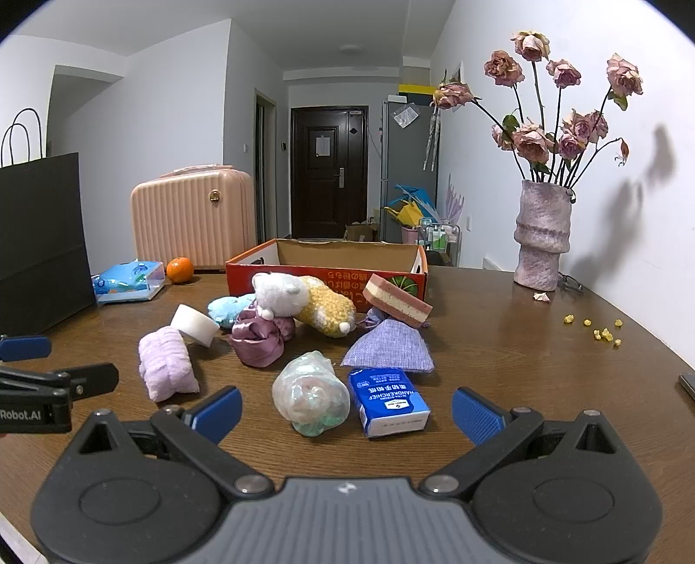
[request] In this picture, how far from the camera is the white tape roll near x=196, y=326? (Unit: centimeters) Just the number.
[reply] 35
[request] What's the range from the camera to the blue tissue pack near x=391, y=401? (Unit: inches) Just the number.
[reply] 10
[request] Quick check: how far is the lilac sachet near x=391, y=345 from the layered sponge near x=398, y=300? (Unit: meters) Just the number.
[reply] 0.06
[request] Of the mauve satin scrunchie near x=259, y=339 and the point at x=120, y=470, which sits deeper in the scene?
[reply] mauve satin scrunchie near x=259, y=339
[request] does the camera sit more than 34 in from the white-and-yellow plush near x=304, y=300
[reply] No.
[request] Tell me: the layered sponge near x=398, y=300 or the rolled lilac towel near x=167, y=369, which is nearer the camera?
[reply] rolled lilac towel
